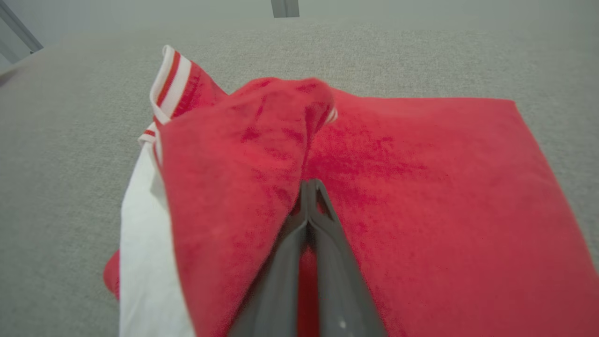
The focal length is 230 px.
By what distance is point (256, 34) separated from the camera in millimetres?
268

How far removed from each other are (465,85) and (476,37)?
9.7 centimetres

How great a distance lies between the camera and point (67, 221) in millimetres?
143

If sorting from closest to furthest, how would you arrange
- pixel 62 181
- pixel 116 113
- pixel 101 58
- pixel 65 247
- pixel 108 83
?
pixel 65 247 → pixel 62 181 → pixel 116 113 → pixel 108 83 → pixel 101 58

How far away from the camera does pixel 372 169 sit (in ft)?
0.42

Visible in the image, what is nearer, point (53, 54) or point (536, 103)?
point (536, 103)

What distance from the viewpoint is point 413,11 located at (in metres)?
0.54

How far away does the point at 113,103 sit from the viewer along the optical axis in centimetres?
21.4

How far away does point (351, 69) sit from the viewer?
197 mm

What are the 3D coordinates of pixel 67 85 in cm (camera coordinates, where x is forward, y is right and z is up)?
(25.8, -27.2, 9.8)

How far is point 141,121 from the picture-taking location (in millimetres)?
188

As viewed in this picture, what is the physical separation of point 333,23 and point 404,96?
6.20 inches

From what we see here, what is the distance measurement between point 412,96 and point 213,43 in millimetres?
229

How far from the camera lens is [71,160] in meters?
0.17

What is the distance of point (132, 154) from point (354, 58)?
200 mm

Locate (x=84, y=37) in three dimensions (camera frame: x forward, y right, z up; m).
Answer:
(0.379, -0.371, 0.228)

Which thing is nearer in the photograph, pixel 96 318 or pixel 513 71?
pixel 96 318
